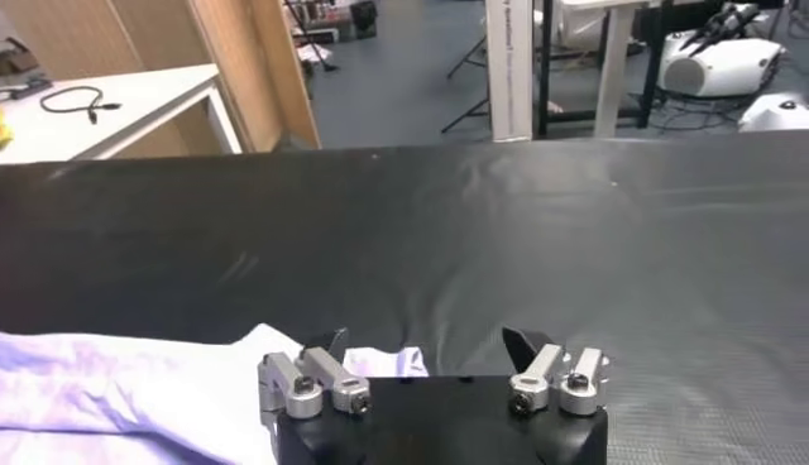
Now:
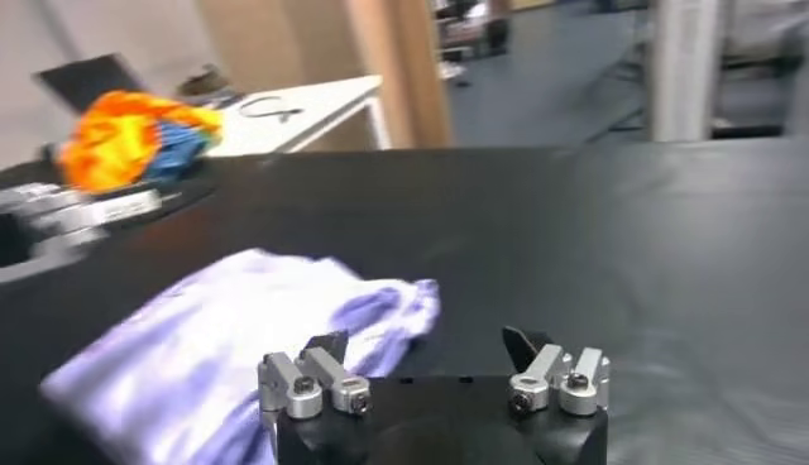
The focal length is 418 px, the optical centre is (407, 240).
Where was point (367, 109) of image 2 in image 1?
[206, 102]
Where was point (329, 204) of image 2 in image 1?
[127, 224]
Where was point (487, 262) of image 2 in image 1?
[282, 285]
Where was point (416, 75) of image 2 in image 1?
[274, 59]
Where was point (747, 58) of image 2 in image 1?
[576, 50]
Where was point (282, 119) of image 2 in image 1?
[94, 116]
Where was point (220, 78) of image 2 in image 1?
[29, 57]
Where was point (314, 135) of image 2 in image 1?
[136, 134]
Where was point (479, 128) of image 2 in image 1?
[347, 114]
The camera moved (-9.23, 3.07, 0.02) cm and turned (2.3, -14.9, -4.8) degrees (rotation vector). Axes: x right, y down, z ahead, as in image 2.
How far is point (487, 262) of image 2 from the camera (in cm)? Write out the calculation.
Match in image 1: (282, 285)
Lens distortion: small
Without the rotation = (282, 285) rotated by (-2.3, 14.9, 4.8) degrees = (390, 294)
Parallax in x = 390 - 487 = -97 px
Pixels from centre = 390 - 407 = -17 px
Depth = (focal length * move right - pixels from centre * move ahead) / parallax = (418 * (-9.23) - (-17) * 0.02) / (-97) = (-3858.14 - (-0.34)) / (-97) = -3857.8 / (-97) = 39.8 cm
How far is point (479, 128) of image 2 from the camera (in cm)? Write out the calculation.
Match in image 1: (347, 114)
Lens distortion: small
Without the rotation = (347, 114) rotated by (-2.3, 14.9, 4.8) degrees = (466, 132)
Parallax in x = 466 - 479 = -13 px
Pixels from centre = 466 - 407 = 59 px
Depth = (focal length * move right - pixels from centre * move ahead) / parallax = (418 * (-9.23) - 59 * 0.02) / (-13) = (-3858.14 - 1.18) / (-13) = -3859.32 / (-13) = 296.9 cm
